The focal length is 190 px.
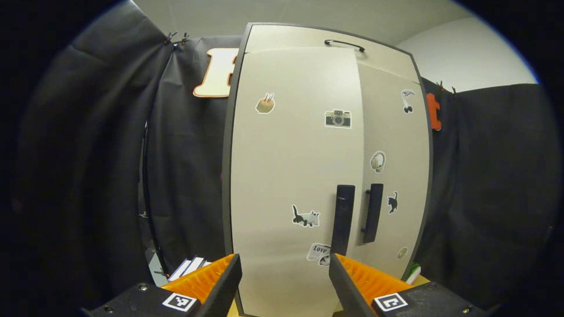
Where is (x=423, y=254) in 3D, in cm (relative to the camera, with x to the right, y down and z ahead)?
(87.9, 63.9, 73.4)

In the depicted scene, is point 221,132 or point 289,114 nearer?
point 289,114

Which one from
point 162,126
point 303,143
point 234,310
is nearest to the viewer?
point 303,143

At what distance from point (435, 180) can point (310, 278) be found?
93.0 cm

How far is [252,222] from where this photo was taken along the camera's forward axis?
1.062 ft

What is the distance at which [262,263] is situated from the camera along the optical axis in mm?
315

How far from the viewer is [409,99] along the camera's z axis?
36.2 cm

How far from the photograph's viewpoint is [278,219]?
0.313 m

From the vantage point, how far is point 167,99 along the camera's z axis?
643mm

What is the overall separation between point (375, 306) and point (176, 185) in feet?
2.500

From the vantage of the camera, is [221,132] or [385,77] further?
[221,132]

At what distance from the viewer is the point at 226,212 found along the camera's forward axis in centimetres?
34.0

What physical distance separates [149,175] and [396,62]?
96.1 centimetres

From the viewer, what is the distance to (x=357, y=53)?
0.388 meters

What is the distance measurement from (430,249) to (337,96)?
3.935 ft

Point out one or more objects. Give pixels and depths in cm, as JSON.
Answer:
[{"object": "cabinet", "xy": [321, 174], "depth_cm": 30.1}]

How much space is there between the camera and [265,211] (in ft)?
1.047

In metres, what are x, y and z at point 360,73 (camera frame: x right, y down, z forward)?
(0.177, -0.230, 0.362)
